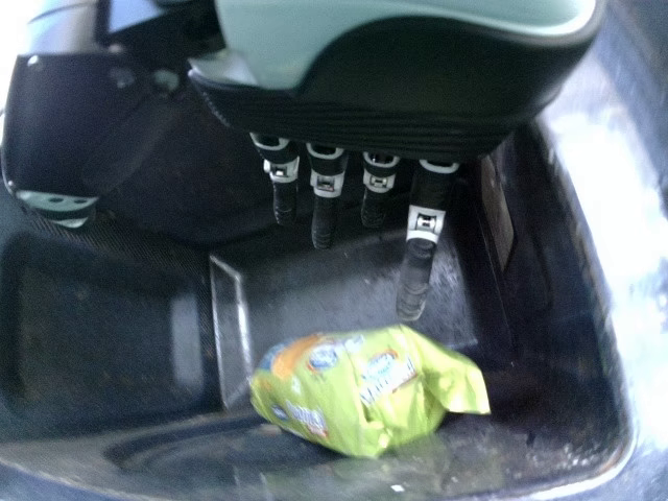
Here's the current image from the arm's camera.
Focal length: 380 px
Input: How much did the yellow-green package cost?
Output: I can't tell from the photo.
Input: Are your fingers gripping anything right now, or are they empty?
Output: They are empty, hanging above the bin without gripping anything.
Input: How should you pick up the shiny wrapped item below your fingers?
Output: Close your fingers around it gently so the thin wrapper doesn't tear.
Input: Compute the depth of the packet @ (365, 390) in camera coordinates.
Output: 13.1 centimeters
